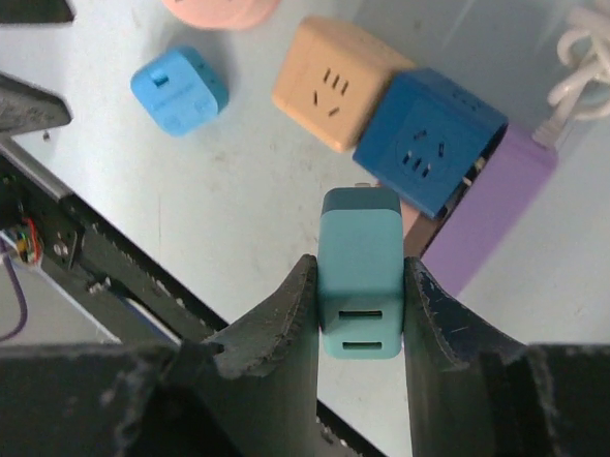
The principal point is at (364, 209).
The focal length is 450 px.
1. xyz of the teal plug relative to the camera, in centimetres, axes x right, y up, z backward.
-0.1, -0.5, -13.9
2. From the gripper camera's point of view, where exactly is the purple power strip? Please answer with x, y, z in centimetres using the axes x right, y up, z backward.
8.0, 2.2, -22.9
